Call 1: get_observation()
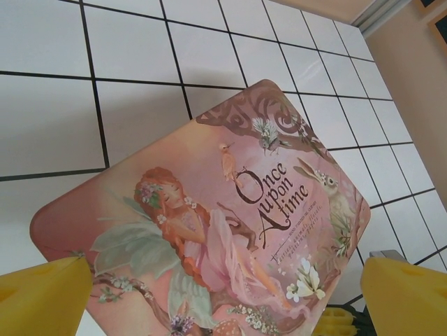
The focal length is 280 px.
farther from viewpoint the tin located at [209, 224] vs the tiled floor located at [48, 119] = The tiled floor.
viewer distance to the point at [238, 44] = 412 mm.
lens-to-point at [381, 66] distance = 656 mm.
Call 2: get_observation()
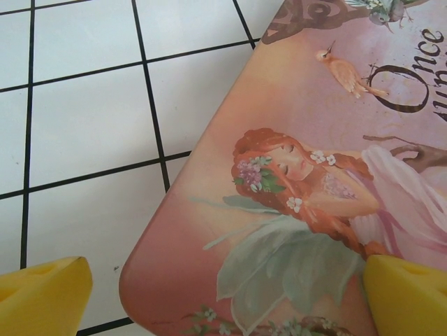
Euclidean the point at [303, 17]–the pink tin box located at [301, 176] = 90 mm.
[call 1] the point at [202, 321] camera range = 167 mm.
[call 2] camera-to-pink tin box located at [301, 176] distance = 107 mm.
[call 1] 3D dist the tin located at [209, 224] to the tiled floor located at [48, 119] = 179 mm.
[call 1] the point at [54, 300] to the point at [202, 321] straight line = 113 mm.
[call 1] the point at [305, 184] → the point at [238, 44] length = 262 mm.
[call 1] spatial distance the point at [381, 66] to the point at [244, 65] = 440 mm.
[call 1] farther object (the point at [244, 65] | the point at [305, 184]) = The point at [244, 65].
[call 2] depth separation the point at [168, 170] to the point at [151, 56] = 45 mm.
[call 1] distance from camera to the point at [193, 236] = 187 mm.
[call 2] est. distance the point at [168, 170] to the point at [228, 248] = 117 mm.
